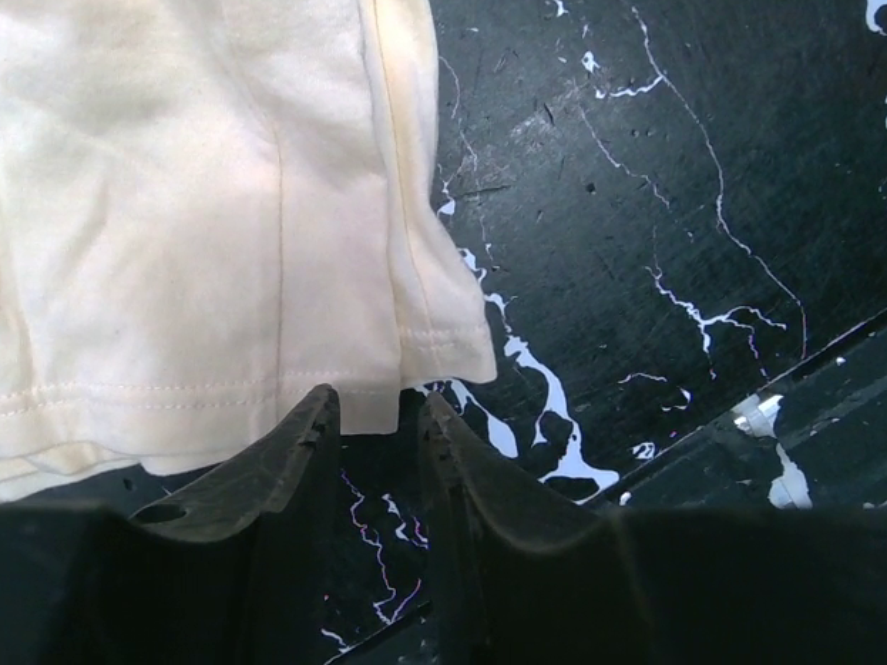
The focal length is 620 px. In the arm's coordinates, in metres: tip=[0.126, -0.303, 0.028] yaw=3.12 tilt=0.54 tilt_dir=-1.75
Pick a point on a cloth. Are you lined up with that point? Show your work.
Cloth: pixel (123, 244)
Where the gripper would land: (374, 392)
Gap right in the image ~ -0.056 m
Gap up in the image ~ 0.039 m
Image right, in the arm's axes = (cos(yaw), sin(yaw)) = (cos(3.12), sin(3.12)) = (-1.000, 0.022)
Image up, in the arm's axes = (-sin(yaw), cos(yaw)) = (-0.022, -1.000)
Move = gap right * image right + gap up * image up = -0.056 * (-1.000, 0.022) + 0.039 * (-0.022, -1.000) = (0.055, -0.040) m
New position = tip + move = (0.126, -0.303) + (0.055, -0.040) = (0.181, -0.343) m
Distance to move = sqrt(0.055**2 + (-0.040)**2) = 0.068 m
Lined up (within 0.02 m)? 0.068 >= 0.02, so no
